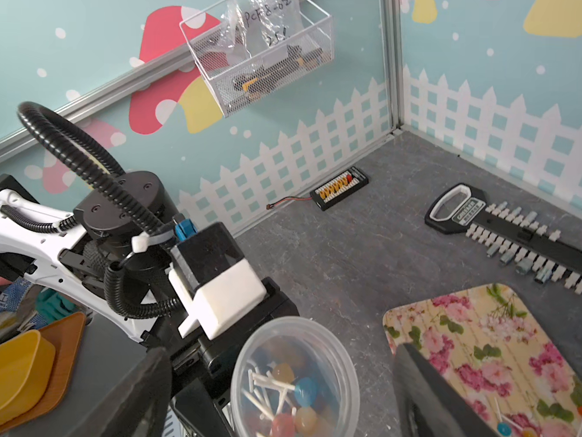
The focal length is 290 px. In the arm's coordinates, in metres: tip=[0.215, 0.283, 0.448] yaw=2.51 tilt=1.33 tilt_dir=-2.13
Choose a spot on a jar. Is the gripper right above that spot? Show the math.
Jar: at (294, 392)
Going straight down, the gripper lands at: (315, 419)
Gap right in the picture ≈ -0.008 m
Gap up in the picture ≈ 0.009 m
Picture right, in the arm's axes = (cos(yaw), sin(yaw)) = (cos(2.51), sin(2.51)) = (-0.807, 0.590)
Picture up, in the arm's axes = (-sin(yaw), cos(yaw)) = (-0.590, -0.807)
Move = gap right × picture right + gap up × picture up = -0.008 × (-0.807, 0.590) + 0.009 × (-0.590, -0.807) = (0.001, -0.012) m
Goal = tip + move = (0.215, 0.283) + (0.001, -0.012) = (0.216, 0.271) m
Distance to move = √(0.001² + (-0.012)²) = 0.012 m
Lined up (within 0.02 m)? 0.012 < 0.02, so yes
